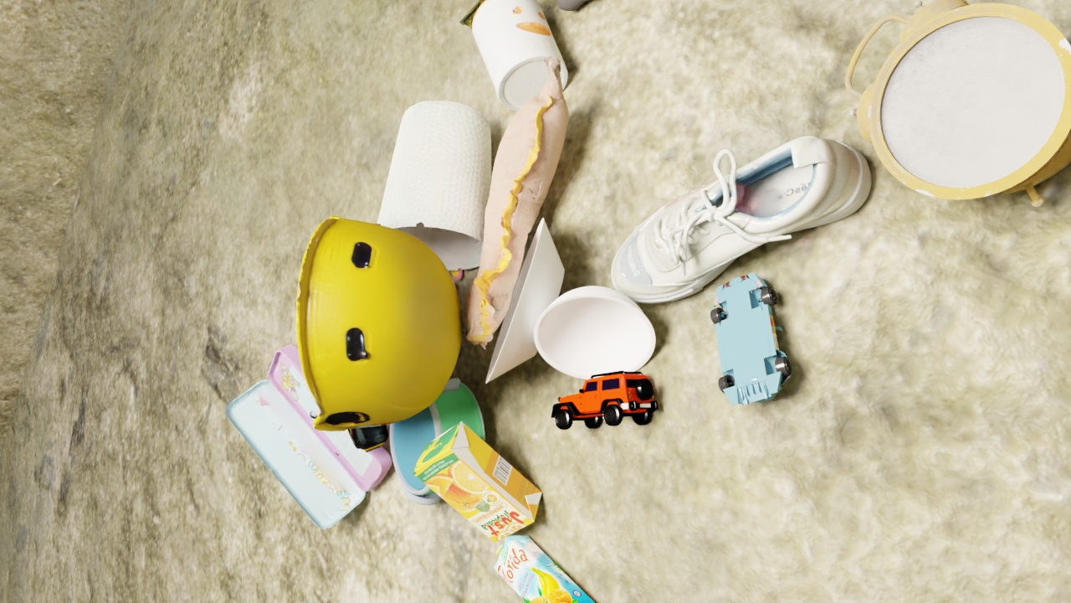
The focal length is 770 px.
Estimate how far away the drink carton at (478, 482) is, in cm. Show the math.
Opposite edges: (432, 441), (529, 525)
Actual size ~ 12.8 cm
Size in pixels = sqrt((529 - 432)**2 + (525 - 441)**2) = 128 px
Distance from the camera = focal length * actual size / size in pixels = 770 * 12.8 / 128 = 77.0 cm
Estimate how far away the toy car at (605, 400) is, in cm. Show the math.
Opposite edges: (551, 412), (658, 404)
Actual size ~ 9.9 cm
Size in pixels = sqrt((658 - 551)**2 + (412 - 404)**2) = 107 px
Distance from the camera = focal length * actual size / size in pixels = 770 * 9.9 / 107 = 71.2 cm
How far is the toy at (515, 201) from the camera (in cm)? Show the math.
Opposite edges: (559, 63), (467, 339)
Actual size ~ 29.3 cm
Size in pixels = sqrt((559 - 467)**2 + (339 - 63)**2) = 291 px
Distance from the camera = focal length * actual size / size in pixels = 770 * 29.3 / 291 = 77.5 cm
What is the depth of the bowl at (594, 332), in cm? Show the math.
Opposite edges: (533, 333), (655, 333)
Actual size ~ 11.3 cm
Size in pixels = 655 - 533 = 122 px
Distance from the camera = focal length * actual size / size in pixels = 770 * 11.3 / 122 = 71.3 cm
